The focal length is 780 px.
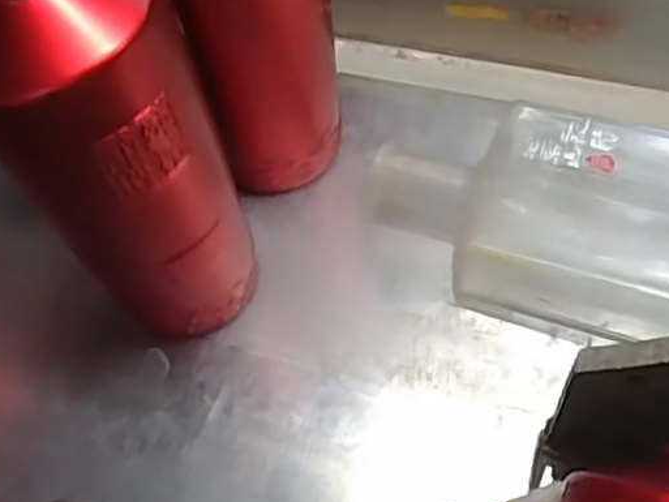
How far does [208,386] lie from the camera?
0.39 metres

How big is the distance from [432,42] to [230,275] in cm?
22.4

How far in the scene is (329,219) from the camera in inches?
17.27

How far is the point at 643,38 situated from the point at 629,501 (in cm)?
31.7

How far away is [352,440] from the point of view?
0.36 meters

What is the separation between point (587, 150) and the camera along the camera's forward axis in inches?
14.84

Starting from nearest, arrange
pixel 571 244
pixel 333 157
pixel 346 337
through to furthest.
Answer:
pixel 571 244
pixel 346 337
pixel 333 157

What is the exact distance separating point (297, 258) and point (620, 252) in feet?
0.54

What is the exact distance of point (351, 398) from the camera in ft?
1.24

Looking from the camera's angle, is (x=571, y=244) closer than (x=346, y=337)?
Yes

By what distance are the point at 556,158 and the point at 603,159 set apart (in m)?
0.02

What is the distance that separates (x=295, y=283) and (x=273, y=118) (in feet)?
0.28

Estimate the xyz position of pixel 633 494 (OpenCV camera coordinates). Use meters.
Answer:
(0.086, 0.070, 0.219)

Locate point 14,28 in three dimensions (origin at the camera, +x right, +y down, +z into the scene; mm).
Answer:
(-105, -72, 266)

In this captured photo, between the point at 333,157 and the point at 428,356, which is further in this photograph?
the point at 333,157

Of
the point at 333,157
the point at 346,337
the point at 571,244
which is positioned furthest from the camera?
the point at 333,157

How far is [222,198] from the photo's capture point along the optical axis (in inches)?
14.08

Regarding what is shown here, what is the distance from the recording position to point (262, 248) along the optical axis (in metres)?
0.43

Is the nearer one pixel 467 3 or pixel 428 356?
pixel 428 356

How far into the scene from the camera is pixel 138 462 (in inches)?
14.62

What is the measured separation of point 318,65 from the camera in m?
0.39

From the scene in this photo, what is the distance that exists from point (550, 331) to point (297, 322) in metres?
0.13

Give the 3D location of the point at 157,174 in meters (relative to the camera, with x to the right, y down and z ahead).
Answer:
(-0.068, -0.028, 0.304)
